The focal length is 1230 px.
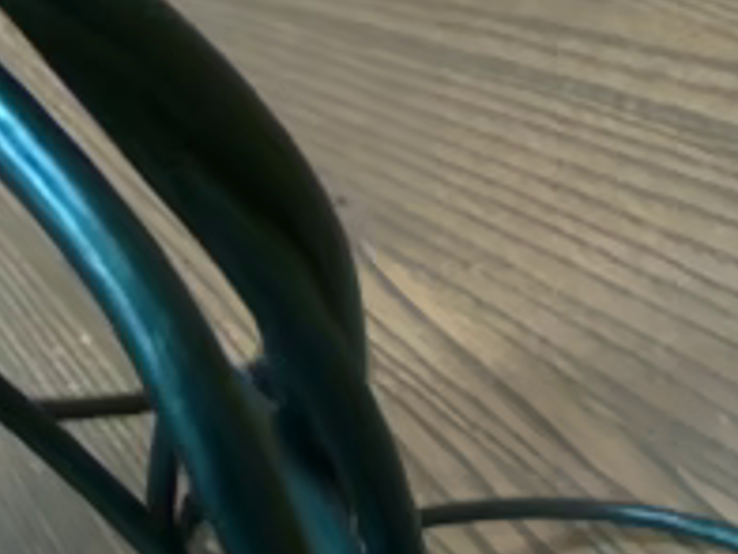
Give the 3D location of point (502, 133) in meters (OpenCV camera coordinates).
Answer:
(0.043, -0.045, 0.391)

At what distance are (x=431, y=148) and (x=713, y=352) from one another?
5.17 inches

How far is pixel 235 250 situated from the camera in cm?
8.9

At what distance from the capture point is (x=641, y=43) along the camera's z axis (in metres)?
0.391

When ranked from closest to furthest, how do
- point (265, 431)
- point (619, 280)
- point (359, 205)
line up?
point (265, 431) < point (619, 280) < point (359, 205)

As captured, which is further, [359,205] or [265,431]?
[359,205]

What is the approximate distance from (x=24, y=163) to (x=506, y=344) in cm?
26.5

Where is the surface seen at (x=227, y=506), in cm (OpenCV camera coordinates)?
(-0.9, 1.5, 7.8)

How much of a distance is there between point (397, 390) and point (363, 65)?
0.498 feet

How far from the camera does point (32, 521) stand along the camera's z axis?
1.200 ft

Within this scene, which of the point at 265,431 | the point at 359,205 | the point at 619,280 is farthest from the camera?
the point at 359,205

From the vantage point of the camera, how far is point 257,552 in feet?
0.257

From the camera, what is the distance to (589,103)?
38.3cm

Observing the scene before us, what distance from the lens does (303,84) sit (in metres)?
0.455

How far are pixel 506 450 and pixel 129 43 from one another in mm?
242

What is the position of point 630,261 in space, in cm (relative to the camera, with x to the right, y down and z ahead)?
(7.2, -0.4, 33.4)

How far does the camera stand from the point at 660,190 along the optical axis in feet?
1.139

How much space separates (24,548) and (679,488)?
0.192m

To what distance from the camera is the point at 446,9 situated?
1.469 ft

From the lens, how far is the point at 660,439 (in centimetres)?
29.4

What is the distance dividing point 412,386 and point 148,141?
0.257 m

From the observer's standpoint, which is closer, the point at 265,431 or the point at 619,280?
the point at 265,431
